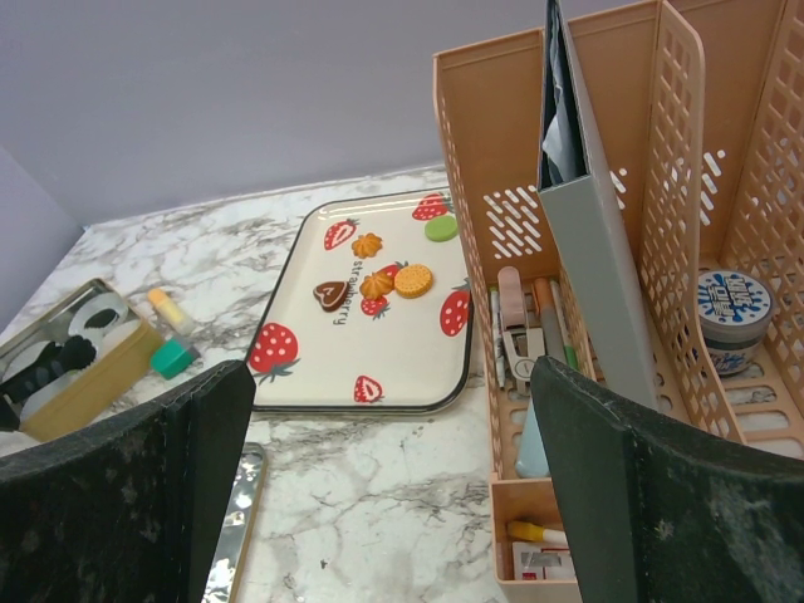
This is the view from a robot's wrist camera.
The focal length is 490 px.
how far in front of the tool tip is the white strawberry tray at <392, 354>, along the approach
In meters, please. About 0.227 m.
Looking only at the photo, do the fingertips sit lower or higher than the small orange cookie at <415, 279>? Lower.
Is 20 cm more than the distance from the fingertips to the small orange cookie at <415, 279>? No.
